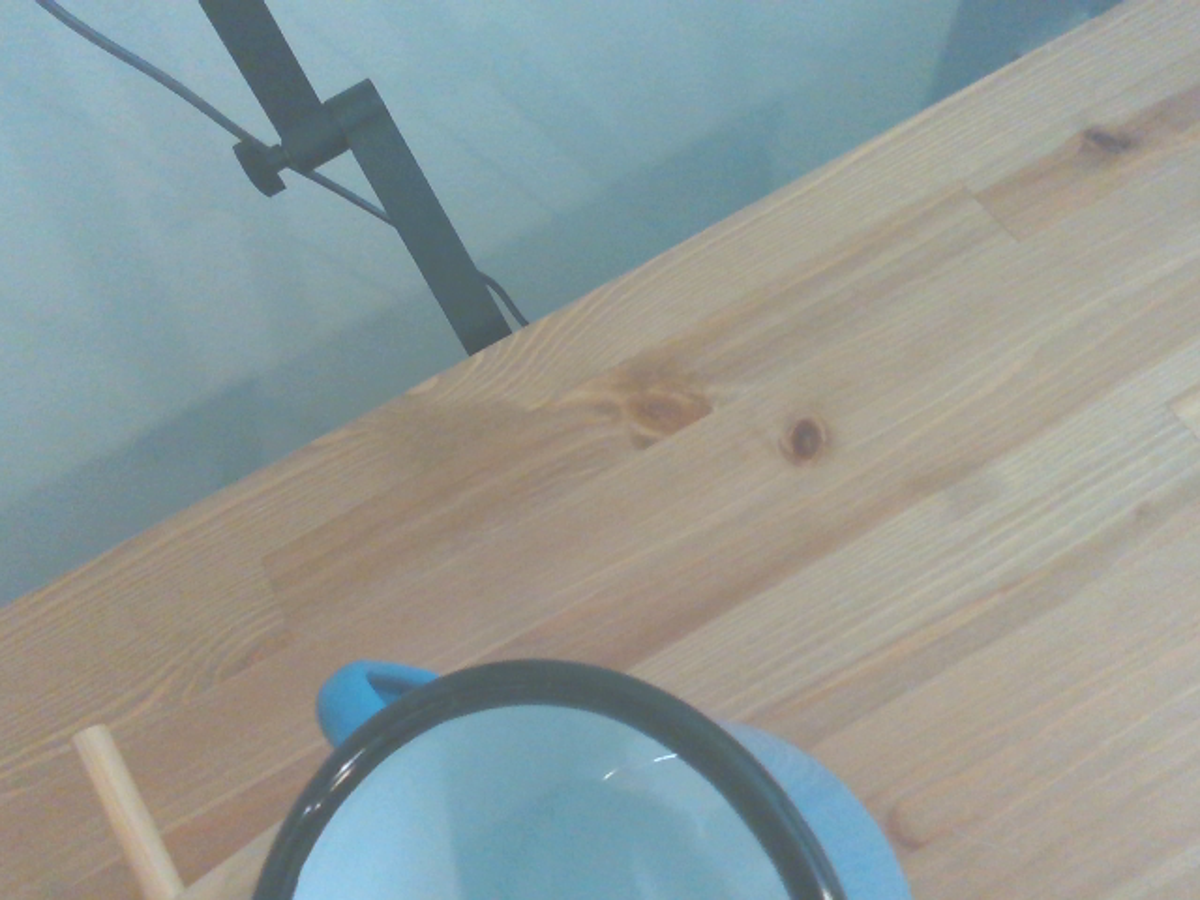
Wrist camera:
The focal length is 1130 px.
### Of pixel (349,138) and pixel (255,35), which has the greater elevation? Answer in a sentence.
It's pixel (255,35).

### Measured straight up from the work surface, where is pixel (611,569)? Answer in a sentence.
It's 0 in up.

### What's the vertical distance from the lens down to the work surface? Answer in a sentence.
The camera is at 16 in.

